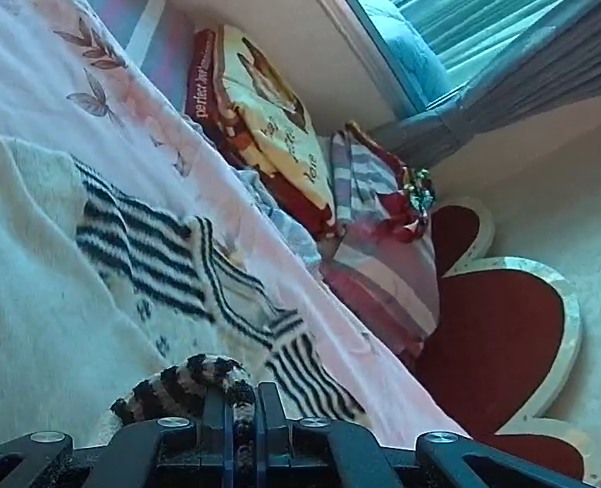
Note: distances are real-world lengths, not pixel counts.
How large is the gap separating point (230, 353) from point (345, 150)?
5.165 feet

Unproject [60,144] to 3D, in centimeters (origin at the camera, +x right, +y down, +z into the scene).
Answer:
(-13.4, -5.7, 30.2)

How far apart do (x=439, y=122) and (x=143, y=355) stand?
1969mm

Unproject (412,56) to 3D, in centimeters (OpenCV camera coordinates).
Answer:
(48.7, -79.0, 233.7)

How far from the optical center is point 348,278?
5.056 feet

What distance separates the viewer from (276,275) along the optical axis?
0.49 meters

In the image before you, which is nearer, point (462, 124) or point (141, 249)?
point (141, 249)

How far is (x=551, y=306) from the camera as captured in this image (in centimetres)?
176.1

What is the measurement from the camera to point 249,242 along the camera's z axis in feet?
1.56

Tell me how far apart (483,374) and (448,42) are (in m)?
1.38

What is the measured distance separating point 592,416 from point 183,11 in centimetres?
179.4

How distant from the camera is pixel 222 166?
1.568 ft

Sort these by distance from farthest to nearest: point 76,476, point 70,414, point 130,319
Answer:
point 130,319 → point 70,414 → point 76,476

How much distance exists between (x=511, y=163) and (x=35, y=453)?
7.938 ft

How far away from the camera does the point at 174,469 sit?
0.315ft

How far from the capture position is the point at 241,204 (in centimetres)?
48.5

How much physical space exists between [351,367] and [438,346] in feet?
4.73

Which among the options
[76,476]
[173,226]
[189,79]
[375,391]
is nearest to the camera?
[76,476]

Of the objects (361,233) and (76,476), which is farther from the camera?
(361,233)

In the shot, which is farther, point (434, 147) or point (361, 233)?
point (434, 147)

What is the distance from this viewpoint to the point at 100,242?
0.28m

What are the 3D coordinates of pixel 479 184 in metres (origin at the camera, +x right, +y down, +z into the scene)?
(0.748, -0.249, 2.327)

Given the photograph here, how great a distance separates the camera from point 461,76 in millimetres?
2296
